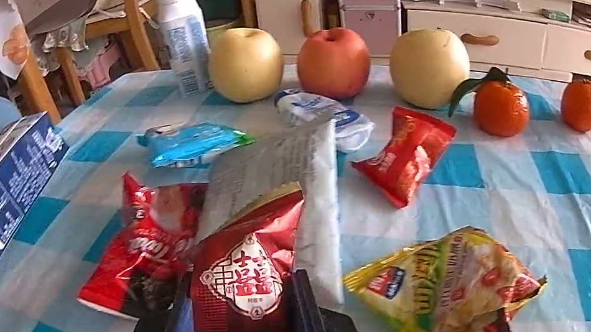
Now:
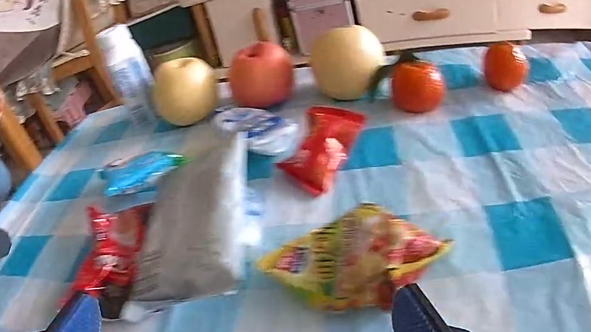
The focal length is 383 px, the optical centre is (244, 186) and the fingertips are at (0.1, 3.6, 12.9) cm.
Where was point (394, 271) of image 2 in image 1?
[505, 311]
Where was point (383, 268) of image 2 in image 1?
[497, 307]
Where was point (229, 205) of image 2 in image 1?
[324, 205]
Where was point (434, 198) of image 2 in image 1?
[521, 231]
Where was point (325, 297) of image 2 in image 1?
[419, 331]
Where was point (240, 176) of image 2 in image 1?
[333, 171]
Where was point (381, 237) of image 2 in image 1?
[493, 270]
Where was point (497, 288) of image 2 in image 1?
out of view
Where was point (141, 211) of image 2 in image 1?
[190, 191]
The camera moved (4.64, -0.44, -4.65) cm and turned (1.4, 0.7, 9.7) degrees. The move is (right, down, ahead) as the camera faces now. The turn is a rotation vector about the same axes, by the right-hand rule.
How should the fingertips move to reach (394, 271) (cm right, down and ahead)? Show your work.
In image 1: (505, 311)
Lens distortion: too large to triangulate
Estimated depth: about 18.1 cm
Right of the camera: about 7.6 cm
Down from the camera: about 4.3 cm
From the fingertips = (right, down, depth) - fingertips = (7.6, 4.3, 18.1) - (0.1, 3.6, 12.9) = (7.5, 0.7, 5.2) cm
Between the fingers? no
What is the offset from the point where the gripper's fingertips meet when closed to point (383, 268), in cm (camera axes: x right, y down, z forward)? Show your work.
In image 1: (497, 307)
Lens distortion: too large to triangulate
Estimated depth: about 18.4 cm
Right of the camera: about 7.1 cm
Down from the camera: about 4.2 cm
From the fingertips = (right, down, depth) - fingertips = (7.1, 4.2, 18.4) - (0.1, 3.6, 12.9) = (7.0, 0.6, 5.5) cm
Between the fingers? no
